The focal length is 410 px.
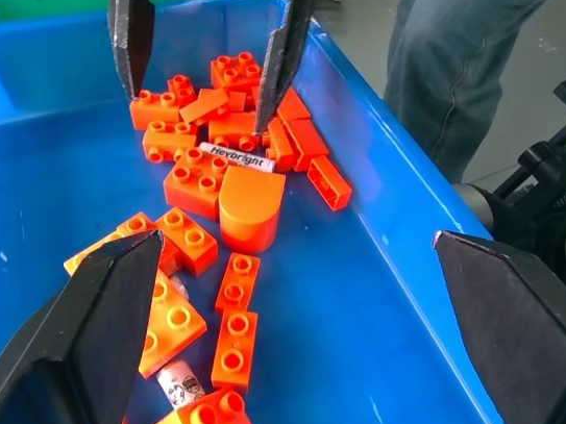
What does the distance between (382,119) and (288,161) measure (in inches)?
2.44

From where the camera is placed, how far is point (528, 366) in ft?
0.223

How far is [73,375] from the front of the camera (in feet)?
0.192

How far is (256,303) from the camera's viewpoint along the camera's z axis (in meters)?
0.203

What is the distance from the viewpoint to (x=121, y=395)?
0.241 feet

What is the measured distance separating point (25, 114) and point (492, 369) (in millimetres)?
288

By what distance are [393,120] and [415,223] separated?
5.1 centimetres

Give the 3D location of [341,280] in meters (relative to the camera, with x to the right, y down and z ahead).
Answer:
(0.030, 0.036, 0.215)

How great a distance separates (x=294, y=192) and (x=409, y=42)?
1.493 feet

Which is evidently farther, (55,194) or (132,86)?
(55,194)

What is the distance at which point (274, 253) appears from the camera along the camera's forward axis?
221mm

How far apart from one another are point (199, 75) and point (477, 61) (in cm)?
43.4

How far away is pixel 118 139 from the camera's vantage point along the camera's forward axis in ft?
0.846

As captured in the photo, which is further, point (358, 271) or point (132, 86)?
point (358, 271)

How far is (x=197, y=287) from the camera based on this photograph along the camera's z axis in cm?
20.4

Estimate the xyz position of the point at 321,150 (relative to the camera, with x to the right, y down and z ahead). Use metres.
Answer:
(0.022, -0.036, 0.245)

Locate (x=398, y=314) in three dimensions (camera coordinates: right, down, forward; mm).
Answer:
(58, 51, 208)

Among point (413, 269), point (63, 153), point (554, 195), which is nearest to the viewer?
point (413, 269)

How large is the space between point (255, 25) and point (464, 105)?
44.2 centimetres

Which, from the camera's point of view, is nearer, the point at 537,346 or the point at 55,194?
the point at 537,346

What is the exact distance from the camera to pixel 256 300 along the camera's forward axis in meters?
0.204

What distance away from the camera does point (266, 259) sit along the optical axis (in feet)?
0.717

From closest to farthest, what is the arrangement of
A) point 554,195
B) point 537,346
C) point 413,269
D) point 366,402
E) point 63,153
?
point 537,346, point 366,402, point 413,269, point 63,153, point 554,195
